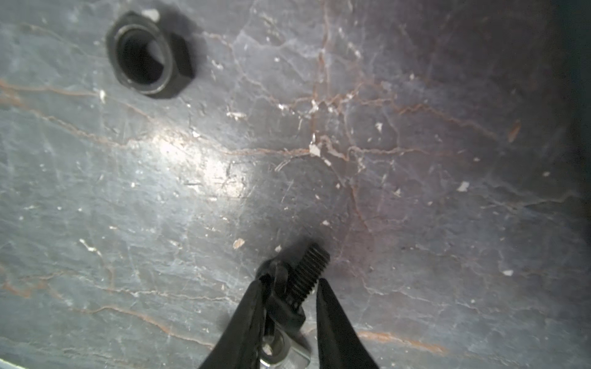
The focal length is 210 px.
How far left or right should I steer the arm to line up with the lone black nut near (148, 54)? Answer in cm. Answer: left by 4.9
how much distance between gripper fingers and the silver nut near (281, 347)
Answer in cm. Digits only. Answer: 3.4
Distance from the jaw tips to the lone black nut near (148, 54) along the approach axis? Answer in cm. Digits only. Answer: 1.7
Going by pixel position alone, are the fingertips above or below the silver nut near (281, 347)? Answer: Above
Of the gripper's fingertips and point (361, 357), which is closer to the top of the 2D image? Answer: The gripper's fingertips
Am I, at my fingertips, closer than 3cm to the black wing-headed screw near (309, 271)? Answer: Yes
